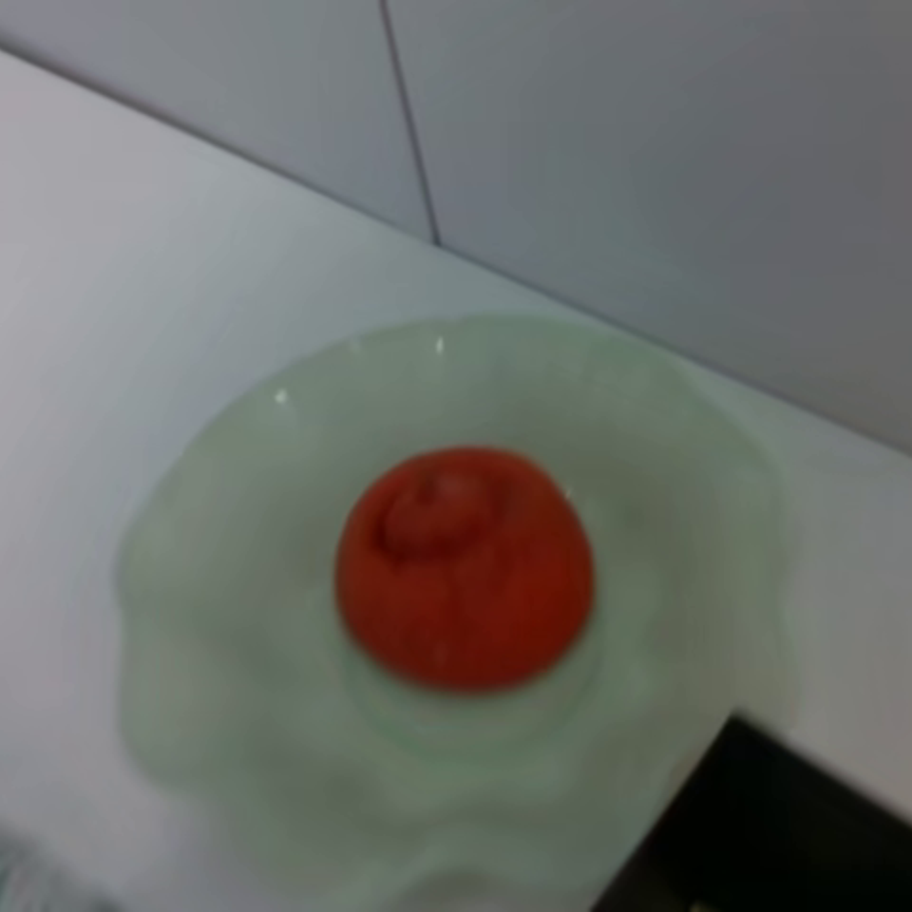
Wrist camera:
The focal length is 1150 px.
<question>Would you mind estimating how wide the orange is?</question>
<answer>About 8.5 centimeters</answer>
<question>Could you work out the distance between the orange @ (464,565) and the plate @ (206,569)?</question>
<answer>About 9.1 centimeters</answer>
<question>Please tell me the depth of the orange as seen from the camera.</question>
<answer>About 36.3 centimeters</answer>
